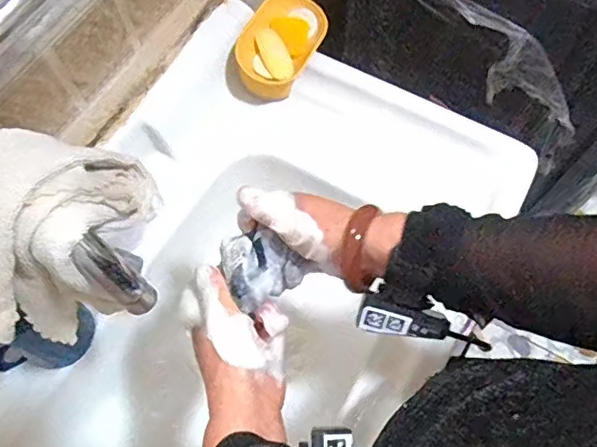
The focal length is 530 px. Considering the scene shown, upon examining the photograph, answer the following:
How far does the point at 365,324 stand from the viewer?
0.42 m

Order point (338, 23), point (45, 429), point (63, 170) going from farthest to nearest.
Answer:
point (338, 23) → point (45, 429) → point (63, 170)

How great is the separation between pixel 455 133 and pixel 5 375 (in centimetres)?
59.6

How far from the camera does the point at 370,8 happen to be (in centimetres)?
86.0

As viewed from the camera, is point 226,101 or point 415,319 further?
point 226,101

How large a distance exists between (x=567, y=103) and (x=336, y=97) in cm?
34.5

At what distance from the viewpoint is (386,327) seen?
41.9cm

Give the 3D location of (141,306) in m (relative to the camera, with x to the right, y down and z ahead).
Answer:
(-0.110, 0.058, 0.374)

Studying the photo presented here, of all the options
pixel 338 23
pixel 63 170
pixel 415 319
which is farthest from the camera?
pixel 338 23

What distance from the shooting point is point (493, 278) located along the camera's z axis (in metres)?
0.37

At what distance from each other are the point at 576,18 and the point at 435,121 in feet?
0.77

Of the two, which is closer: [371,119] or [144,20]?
[144,20]

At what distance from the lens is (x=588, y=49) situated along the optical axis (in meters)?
0.72

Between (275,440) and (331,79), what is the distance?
1.617 ft

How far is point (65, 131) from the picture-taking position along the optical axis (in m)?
0.57

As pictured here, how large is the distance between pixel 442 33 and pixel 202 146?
40.6cm

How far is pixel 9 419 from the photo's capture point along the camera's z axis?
56.2cm

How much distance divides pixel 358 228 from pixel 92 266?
0.19 m

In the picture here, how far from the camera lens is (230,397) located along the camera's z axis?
0.37m

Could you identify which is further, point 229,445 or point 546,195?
point 546,195

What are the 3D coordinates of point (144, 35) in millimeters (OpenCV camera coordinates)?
(-178, -218, 618)

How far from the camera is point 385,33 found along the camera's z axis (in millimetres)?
884

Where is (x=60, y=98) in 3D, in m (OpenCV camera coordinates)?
(-0.245, -0.129, 0.548)
